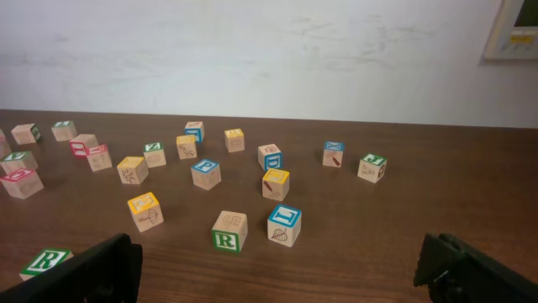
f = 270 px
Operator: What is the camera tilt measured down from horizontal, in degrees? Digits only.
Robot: 30
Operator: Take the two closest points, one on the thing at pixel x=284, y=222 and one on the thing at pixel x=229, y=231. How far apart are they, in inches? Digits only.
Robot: 0.9
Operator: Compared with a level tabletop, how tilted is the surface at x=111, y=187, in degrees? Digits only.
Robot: 0
